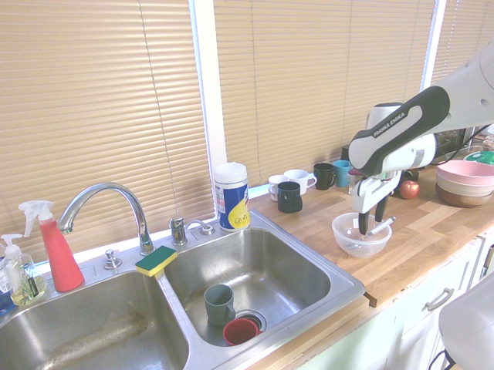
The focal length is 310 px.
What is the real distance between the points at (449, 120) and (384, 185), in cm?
35.0
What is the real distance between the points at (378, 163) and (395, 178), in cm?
27.3
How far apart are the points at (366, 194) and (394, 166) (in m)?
0.126
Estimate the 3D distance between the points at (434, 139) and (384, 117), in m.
0.114
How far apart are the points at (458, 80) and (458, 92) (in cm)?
1.9
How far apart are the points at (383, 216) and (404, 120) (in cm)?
42.7
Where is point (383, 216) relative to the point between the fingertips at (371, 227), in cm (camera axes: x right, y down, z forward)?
3.7, -3.0, 0.8
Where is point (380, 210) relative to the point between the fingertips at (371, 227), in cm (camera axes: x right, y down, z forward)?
2.6, -4.8, 0.5
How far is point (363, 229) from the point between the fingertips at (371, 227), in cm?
5.5
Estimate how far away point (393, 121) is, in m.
0.546
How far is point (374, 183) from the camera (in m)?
0.751
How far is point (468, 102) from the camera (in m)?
0.444
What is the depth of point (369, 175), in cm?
64.3
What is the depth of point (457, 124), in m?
0.472
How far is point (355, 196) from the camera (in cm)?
75.5
